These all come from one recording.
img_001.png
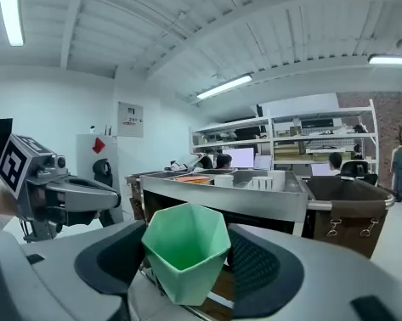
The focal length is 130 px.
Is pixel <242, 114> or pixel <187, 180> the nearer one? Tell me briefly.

It's pixel <187, 180>.

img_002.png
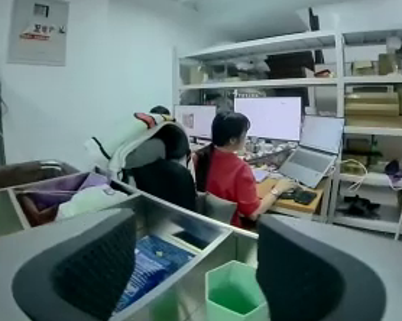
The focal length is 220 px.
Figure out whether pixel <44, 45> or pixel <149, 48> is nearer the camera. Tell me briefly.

Pixel <44, 45> is closer to the camera.

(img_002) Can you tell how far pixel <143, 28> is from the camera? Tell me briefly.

223 cm from the camera.

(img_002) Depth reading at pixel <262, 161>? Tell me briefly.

Estimated at 166 cm.

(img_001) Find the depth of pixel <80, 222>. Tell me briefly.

The camera is 14 cm from pixel <80, 222>.

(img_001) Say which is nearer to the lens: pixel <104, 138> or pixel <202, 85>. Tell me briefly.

Pretty sure it's pixel <104, 138>.

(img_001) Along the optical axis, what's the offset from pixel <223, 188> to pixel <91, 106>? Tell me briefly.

Pixel <91, 106> is 115 cm farther back.

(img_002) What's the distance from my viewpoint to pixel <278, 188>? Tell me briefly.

Somewhere near 119 cm.

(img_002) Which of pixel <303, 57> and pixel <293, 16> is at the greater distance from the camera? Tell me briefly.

Pixel <303, 57> is deeper.

